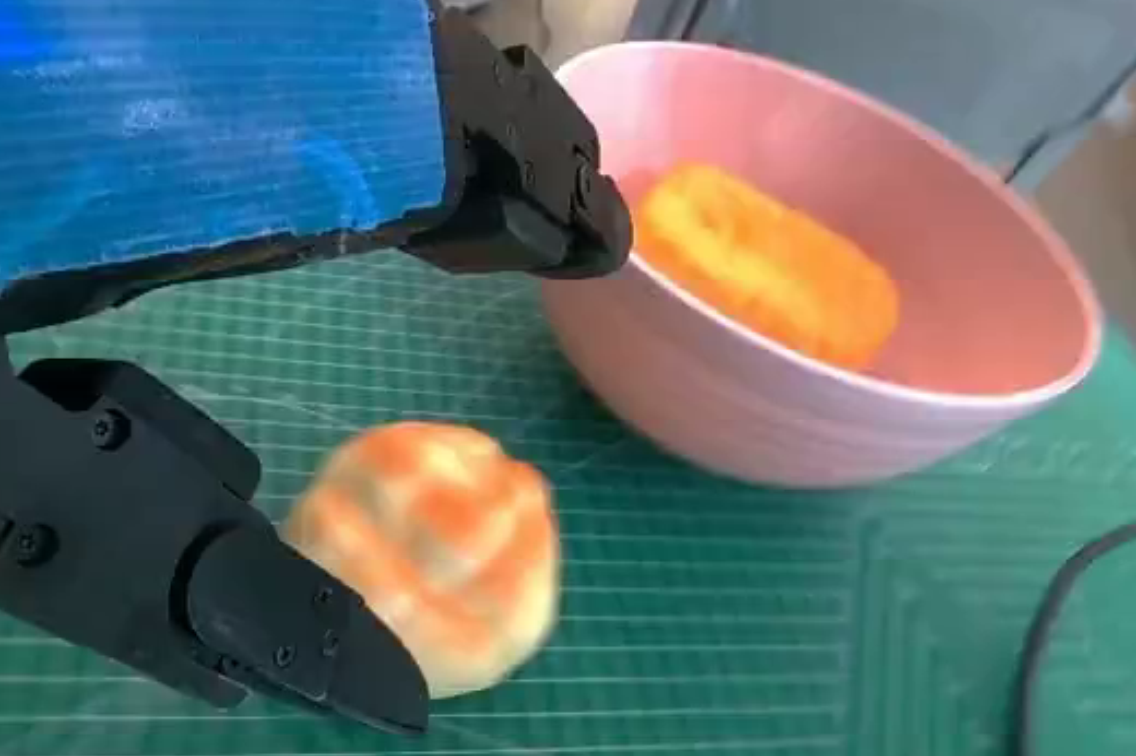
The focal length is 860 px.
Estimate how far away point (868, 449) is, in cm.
24.0
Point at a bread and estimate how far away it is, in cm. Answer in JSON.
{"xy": [438, 525], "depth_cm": 21.0}
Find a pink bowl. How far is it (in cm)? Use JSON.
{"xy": [995, 337], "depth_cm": 30.2}
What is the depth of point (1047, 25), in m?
0.918
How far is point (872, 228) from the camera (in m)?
0.354
